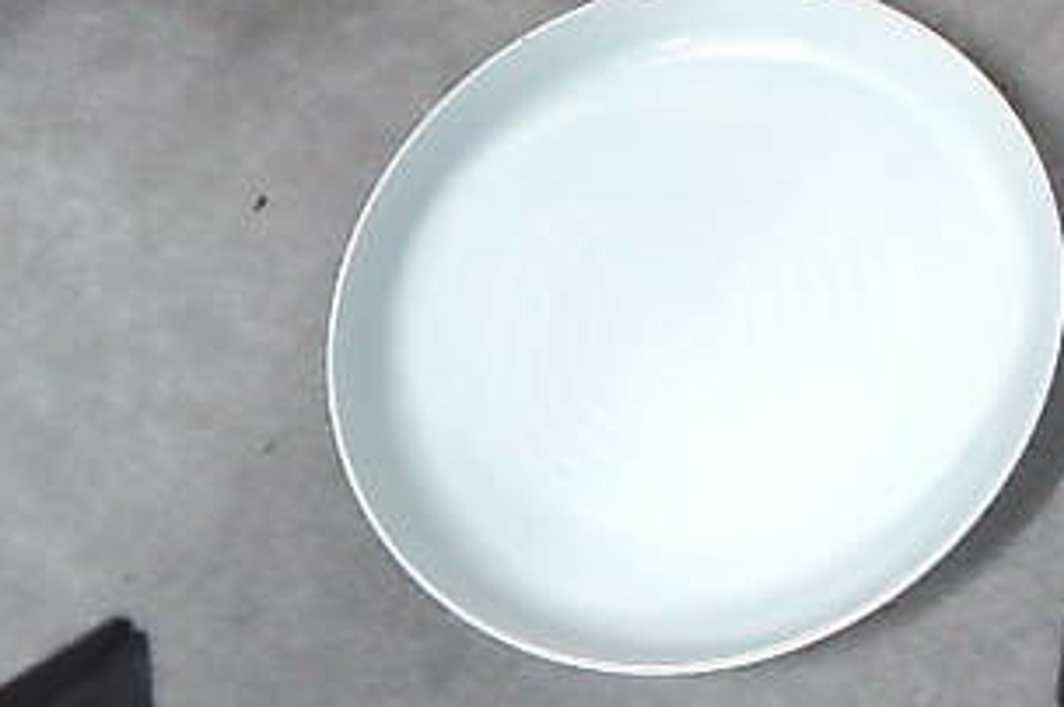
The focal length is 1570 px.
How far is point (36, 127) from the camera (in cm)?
50.1
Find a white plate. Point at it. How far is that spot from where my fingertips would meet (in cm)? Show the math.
Where the fingertips would meet: pixel (617, 664), depth ≈ 12.3 cm
White plate: pixel (705, 281), depth ≈ 40.2 cm
Ahead = object depth - fingertip depth = 40.2 - 12.3 = 27.9 cm
Right of the fingertips ≈ 2.5 cm
Down from the fingertips ≈ -3.1 cm
Total distance = √(ahead² + right² + down²) = √(27.9² + 2.5² + (-3.1)²) = 28.2 cm
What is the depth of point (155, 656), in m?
0.411
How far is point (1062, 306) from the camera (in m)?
0.355
